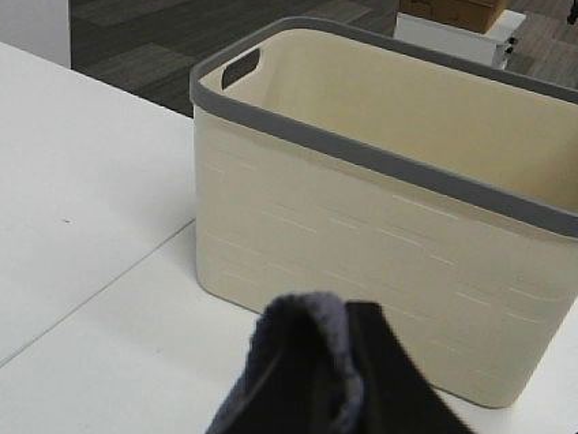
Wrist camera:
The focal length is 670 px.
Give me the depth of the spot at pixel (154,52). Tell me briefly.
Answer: 2856 mm or so.
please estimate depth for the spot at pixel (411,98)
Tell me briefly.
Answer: 699 mm from the camera.
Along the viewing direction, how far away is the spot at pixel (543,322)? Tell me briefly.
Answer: Roughly 508 mm.
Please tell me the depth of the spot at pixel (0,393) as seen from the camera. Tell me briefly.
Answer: Looks like 531 mm.
